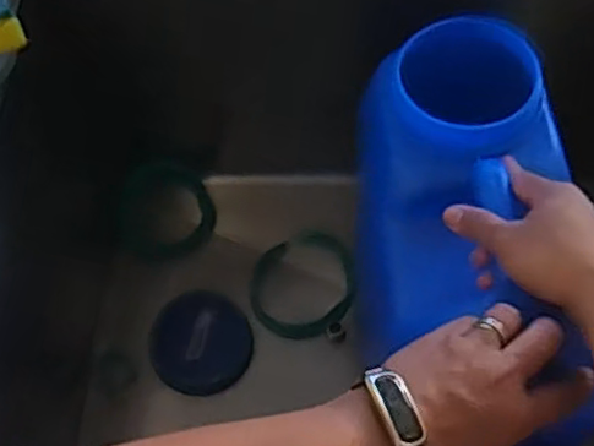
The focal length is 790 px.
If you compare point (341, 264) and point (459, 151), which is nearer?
point (459, 151)

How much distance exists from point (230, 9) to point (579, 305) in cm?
61.6

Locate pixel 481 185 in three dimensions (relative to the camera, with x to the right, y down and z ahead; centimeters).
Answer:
(13.3, -2.7, 56.9)

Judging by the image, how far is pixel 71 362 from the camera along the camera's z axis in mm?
897

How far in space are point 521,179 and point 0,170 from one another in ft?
1.499

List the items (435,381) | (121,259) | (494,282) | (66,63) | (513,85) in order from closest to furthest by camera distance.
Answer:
(435,381)
(494,282)
(513,85)
(66,63)
(121,259)

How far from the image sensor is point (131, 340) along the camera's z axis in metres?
0.967

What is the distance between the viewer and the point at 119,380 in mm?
922

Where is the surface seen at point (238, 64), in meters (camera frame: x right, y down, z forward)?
(-0.074, -0.200, 0.997)

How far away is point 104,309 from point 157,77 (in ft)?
0.959

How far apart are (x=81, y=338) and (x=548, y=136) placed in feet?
1.889

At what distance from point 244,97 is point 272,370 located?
35.3cm

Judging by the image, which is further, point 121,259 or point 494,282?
point 121,259

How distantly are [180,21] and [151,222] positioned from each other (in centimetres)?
27.2

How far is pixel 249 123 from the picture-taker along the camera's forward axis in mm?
1062

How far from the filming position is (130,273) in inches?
40.49

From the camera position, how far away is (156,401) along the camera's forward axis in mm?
924

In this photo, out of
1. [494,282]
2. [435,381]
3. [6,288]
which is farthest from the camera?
[6,288]

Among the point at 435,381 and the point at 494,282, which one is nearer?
the point at 435,381

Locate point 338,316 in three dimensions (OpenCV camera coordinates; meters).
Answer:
(0.050, 0.113, 0.954)

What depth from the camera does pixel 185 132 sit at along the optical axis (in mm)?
1010

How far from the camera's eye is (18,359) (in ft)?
2.454

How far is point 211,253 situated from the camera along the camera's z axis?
1066 mm
